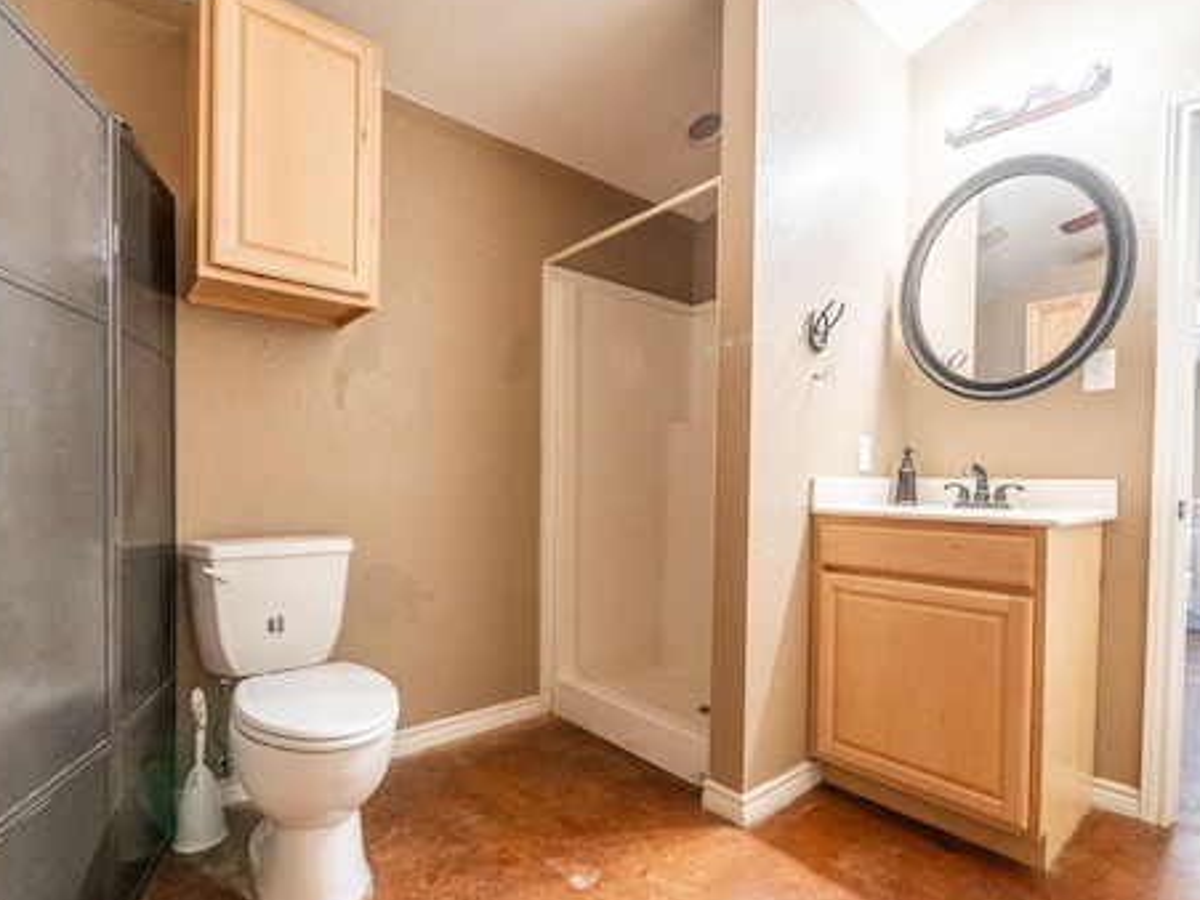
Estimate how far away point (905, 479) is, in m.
2.027
